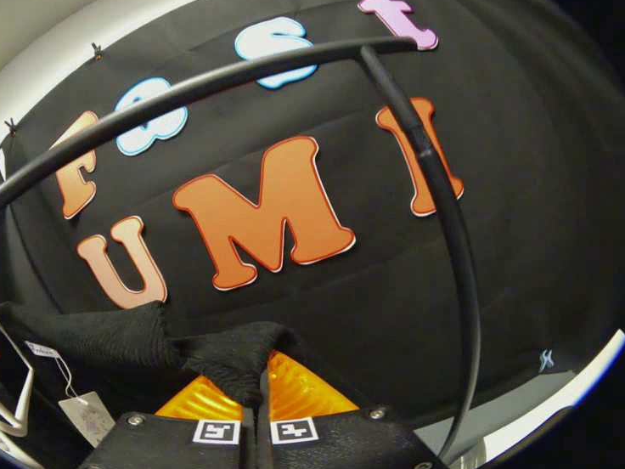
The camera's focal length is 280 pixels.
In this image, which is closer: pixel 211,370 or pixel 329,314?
pixel 211,370
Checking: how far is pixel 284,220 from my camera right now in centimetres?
approx. 63.3 cm
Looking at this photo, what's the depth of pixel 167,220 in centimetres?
approx. 62.9 cm
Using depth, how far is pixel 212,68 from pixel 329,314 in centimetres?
approx. 82.4 cm
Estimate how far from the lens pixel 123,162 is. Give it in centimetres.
approx. 60.5 cm
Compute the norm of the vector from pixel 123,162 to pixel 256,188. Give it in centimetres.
approx. 41.8 cm
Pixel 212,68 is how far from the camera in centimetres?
approx. 56.9 cm
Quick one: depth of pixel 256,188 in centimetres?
approx. 61.5 cm
